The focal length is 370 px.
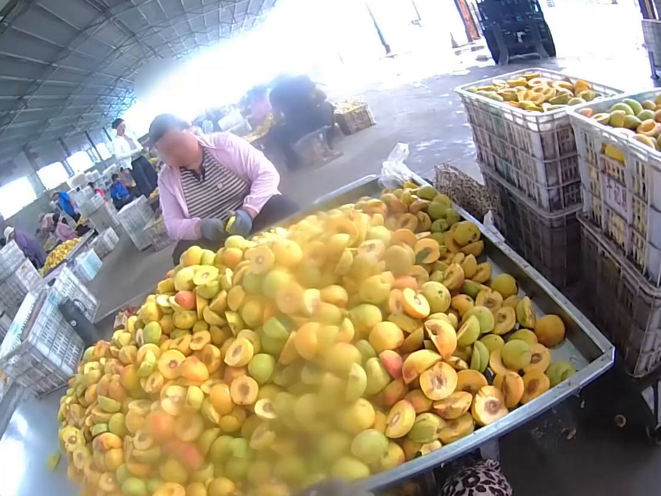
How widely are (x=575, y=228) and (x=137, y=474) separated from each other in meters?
1.23

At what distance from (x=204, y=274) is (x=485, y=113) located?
0.95 m

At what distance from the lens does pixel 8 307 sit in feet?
9.52

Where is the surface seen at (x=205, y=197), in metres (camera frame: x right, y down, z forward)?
(-0.545, -0.230, 1.558)

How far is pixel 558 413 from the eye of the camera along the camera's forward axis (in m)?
0.83

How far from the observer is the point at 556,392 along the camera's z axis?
453 millimetres

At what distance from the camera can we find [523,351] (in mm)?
551

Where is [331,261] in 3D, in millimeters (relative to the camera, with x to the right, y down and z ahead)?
(2, 28, 795)

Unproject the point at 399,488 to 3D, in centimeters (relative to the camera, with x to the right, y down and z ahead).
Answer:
(15.7, 51.3, 66.7)

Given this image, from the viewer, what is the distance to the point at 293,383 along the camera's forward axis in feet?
2.23

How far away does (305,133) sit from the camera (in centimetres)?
382.6

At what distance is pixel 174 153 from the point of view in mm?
1485

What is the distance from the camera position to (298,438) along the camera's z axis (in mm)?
598

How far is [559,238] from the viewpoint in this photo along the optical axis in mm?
885
